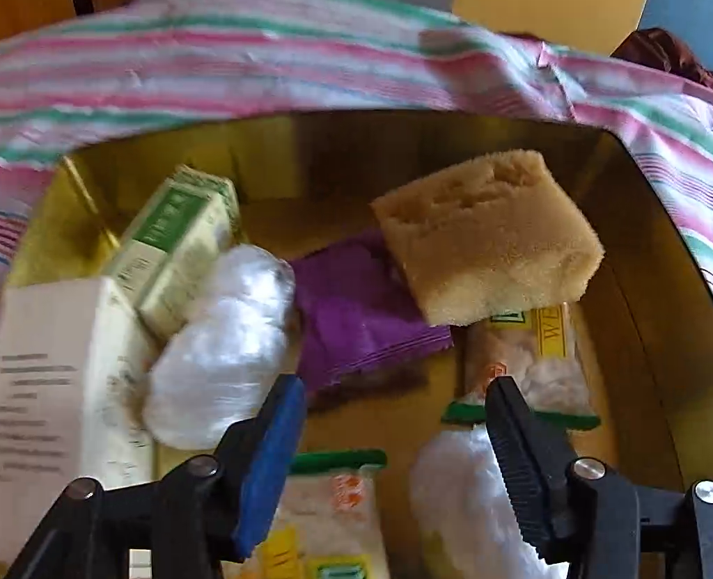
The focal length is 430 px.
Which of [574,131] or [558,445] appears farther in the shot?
[574,131]

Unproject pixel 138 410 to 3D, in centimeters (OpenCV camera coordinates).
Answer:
(-7.9, 4.4, 13.6)

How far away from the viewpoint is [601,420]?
0.511 feet

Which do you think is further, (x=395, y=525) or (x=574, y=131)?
(x=574, y=131)

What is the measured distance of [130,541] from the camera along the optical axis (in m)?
0.066

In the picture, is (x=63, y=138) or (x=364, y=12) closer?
(x=63, y=138)

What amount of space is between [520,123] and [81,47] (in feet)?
1.384

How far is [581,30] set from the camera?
64.4 cm

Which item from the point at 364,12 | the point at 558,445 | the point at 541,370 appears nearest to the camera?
the point at 558,445

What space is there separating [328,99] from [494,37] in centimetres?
15.8

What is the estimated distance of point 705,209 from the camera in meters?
0.229

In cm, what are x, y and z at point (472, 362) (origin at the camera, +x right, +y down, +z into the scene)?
(4.3, 2.8, 15.3)

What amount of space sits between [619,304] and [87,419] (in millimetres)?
224

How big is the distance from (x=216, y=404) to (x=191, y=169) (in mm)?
109

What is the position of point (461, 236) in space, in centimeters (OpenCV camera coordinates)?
(3.5, -1.8, 13.9)

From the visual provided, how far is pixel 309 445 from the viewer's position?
0.152m

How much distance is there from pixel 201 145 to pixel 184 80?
0.146m

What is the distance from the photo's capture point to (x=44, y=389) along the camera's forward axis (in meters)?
0.102

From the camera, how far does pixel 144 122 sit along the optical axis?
9.88 inches

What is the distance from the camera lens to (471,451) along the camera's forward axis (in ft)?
0.388

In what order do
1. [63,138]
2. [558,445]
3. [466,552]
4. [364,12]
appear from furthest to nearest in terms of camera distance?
[364,12], [63,138], [466,552], [558,445]

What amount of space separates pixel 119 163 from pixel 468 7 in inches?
30.15

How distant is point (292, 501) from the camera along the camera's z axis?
12.0 cm
